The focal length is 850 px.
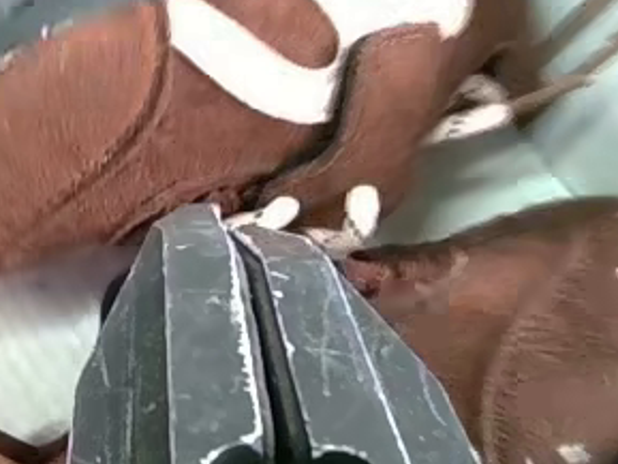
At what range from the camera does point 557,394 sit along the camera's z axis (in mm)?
143

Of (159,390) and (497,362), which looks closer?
(159,390)

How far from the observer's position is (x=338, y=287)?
8.0cm

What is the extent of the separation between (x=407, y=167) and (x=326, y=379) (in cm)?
11.5

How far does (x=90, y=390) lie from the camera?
73 millimetres

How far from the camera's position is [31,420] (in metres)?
0.190

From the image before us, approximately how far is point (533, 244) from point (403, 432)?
0.101 m

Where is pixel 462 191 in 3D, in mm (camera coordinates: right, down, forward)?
(39, -11, 228)

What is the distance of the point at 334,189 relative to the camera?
17.2 cm

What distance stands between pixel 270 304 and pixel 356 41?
0.097 metres

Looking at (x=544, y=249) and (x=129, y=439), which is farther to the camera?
(x=544, y=249)

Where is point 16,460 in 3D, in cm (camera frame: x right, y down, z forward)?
(-4.7, 3.7, 13.2)

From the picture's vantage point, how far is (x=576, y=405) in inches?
5.60

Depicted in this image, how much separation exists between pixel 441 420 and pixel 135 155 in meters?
0.094

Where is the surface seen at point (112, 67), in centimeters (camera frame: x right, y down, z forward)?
(-3.4, -2.9, 14.3)

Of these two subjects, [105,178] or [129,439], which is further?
[105,178]

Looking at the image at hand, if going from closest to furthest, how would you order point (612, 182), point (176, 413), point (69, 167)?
point (176, 413), point (69, 167), point (612, 182)

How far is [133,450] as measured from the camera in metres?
0.063

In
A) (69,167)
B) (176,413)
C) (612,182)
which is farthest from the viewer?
(612,182)

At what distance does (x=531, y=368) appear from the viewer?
145 mm

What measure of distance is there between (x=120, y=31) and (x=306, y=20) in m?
0.036

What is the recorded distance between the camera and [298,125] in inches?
6.36
